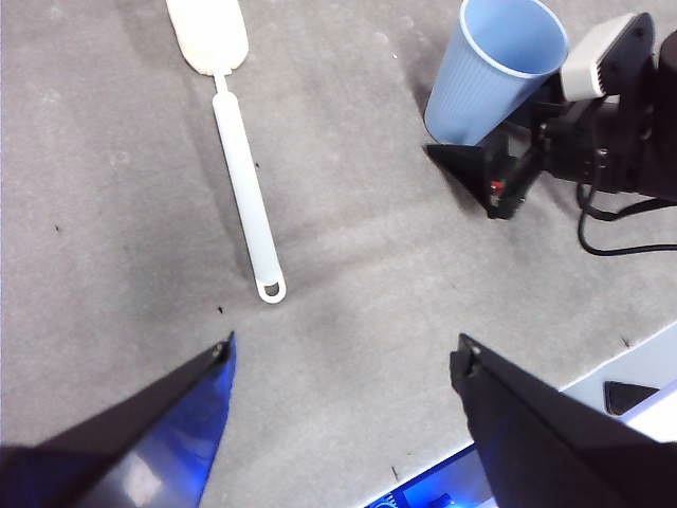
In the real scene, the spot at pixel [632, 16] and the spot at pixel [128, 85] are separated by 356 mm, point to point.
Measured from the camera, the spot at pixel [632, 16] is 273 mm away.
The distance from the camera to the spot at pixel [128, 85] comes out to 387 mm.
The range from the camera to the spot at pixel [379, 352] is 344 mm.
